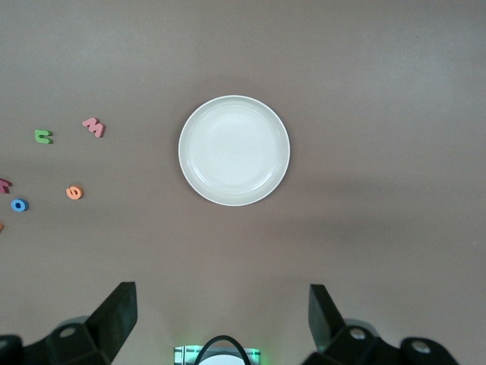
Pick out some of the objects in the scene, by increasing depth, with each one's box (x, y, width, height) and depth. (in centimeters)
white plate: [178, 96, 112, 110]; 54.2 cm
pink letter: [0, 178, 12, 16]; 54.4 cm
orange letter: [66, 186, 18, 14]; 55.5 cm

